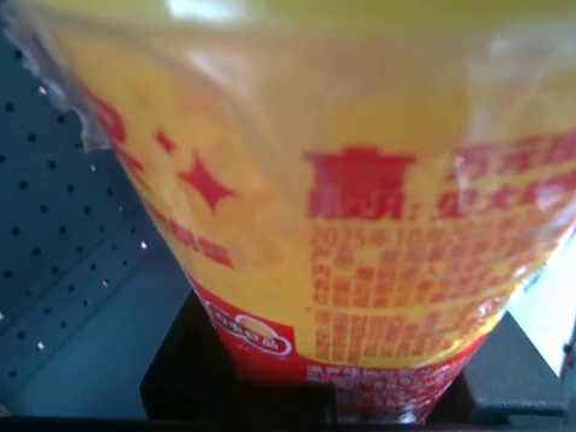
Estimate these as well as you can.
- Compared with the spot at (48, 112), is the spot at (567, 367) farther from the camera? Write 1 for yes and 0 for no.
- 1
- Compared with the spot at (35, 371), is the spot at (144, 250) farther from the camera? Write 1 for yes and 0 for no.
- 1
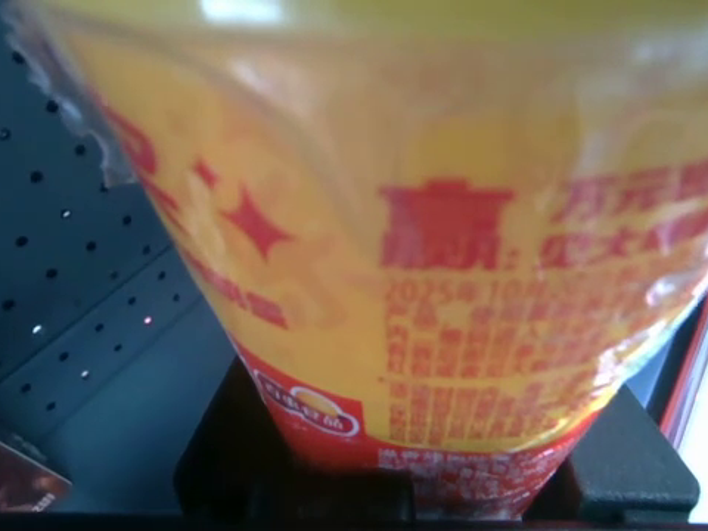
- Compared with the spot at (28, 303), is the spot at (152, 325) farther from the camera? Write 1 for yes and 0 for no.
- 1
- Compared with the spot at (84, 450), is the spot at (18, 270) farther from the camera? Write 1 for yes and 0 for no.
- 0
